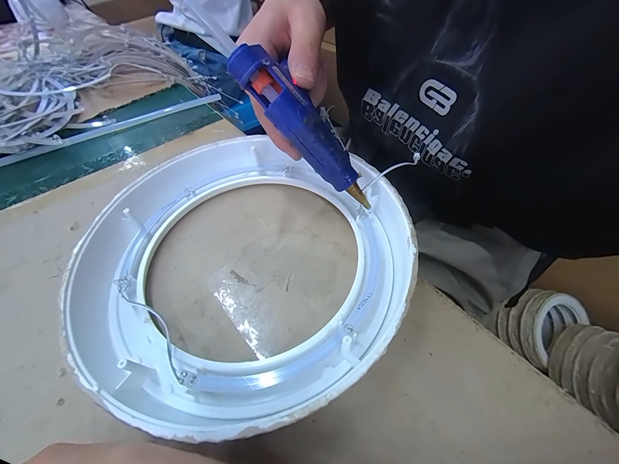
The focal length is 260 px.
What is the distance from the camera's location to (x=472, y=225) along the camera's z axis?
1.059 ft

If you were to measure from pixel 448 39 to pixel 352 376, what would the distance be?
0.887ft

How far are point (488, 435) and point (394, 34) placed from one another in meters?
0.311

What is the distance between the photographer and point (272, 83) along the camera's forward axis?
0.540 feet

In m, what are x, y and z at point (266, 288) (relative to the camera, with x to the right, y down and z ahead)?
(-0.030, 0.040, 0.183)

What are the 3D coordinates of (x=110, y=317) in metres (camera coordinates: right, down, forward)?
(-0.130, 0.056, 0.170)

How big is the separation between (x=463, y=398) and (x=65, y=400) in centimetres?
22.0

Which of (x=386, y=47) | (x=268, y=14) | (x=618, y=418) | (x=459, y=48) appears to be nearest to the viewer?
(x=268, y=14)

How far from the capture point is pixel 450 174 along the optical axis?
260 millimetres

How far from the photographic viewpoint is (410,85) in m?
0.264

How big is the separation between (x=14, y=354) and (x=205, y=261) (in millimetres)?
125

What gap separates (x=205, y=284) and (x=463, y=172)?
0.818 feet

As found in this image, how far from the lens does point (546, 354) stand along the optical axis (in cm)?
68.1

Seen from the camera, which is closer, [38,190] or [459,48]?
[459,48]

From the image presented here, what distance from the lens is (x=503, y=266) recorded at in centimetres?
31.6

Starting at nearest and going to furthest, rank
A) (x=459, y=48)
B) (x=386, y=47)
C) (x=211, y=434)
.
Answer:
(x=211, y=434), (x=459, y=48), (x=386, y=47)

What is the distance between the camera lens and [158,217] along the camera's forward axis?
211 millimetres

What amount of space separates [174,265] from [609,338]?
0.983m

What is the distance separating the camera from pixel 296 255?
198 millimetres

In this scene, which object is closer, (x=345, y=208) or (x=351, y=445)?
(x=351, y=445)

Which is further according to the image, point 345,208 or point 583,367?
point 583,367

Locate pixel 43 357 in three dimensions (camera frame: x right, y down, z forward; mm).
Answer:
(-165, 78, 162)

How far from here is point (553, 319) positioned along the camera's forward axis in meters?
0.814
